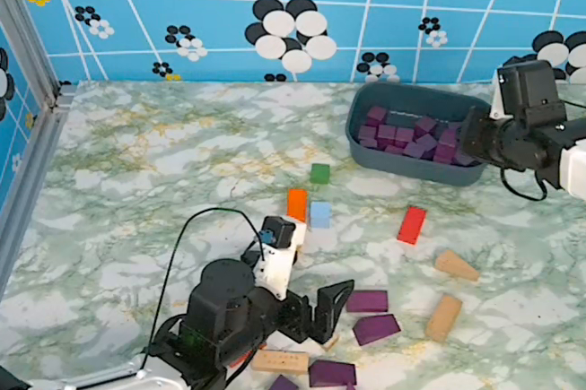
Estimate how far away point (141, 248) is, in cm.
102.3
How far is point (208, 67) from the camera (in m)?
1.242
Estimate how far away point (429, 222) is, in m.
1.051
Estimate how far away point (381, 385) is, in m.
0.887
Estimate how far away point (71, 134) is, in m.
1.169
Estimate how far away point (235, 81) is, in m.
1.236
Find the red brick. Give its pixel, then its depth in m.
(413, 218), 1.049 m
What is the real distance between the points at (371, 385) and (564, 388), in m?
0.256
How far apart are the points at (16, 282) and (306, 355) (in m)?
0.450
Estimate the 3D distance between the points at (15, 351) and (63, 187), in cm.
28.2
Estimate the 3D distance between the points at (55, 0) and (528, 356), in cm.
93.9
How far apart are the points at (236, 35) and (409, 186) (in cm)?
41.2
